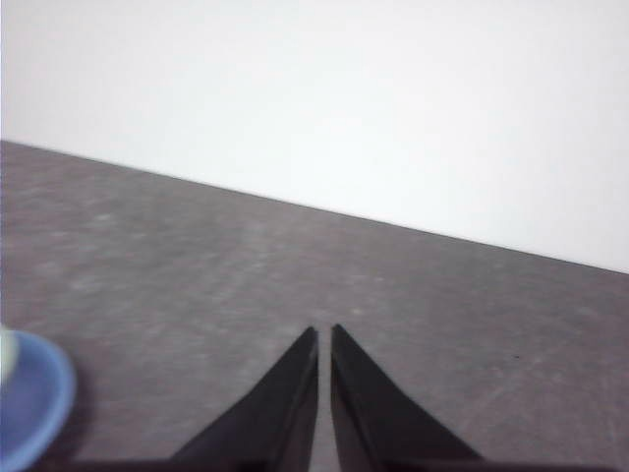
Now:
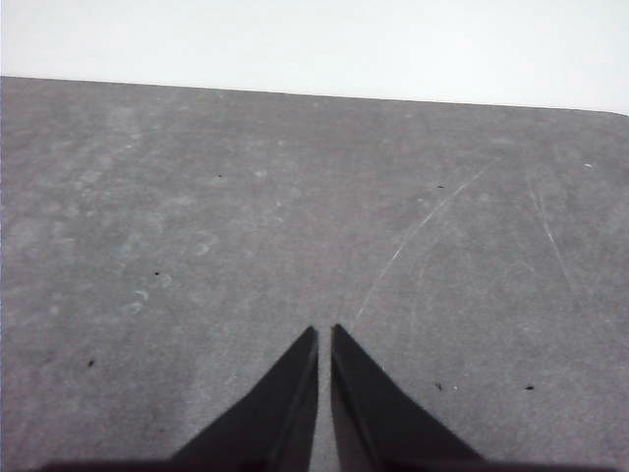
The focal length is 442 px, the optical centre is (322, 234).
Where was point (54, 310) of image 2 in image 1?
[192, 420]
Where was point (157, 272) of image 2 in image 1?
hidden
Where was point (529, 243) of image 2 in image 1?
[591, 439]
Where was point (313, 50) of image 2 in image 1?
[419, 195]
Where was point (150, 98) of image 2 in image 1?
[278, 215]
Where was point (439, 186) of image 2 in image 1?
[516, 355]
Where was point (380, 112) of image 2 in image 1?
[472, 258]
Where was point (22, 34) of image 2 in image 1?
[191, 150]
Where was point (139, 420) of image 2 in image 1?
out of view
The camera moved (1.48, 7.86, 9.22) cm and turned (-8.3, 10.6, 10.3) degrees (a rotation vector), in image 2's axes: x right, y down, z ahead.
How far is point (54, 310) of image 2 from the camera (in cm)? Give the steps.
In image 1: (192, 420)
Lens distortion: small
Corrected for the turn = (192, 420) rotated by (8.3, -10.6, -10.3) degrees = (139, 386)
Shift in x = 139 - 54 = 85 px
Pixels from centre = 139 - 322 = -183 px
Depth = (focal length * move right - pixels from centre * move ahead) / shift = (442 * 1.48 - (-183) * 9.22) / 85 = (654.16 - (-1687.26)) / 85 = 2341.42 / 85 = 27.5 cm
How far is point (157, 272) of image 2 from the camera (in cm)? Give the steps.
In image 1: hidden, so can't triangulate
Depth ~ 31.8 cm
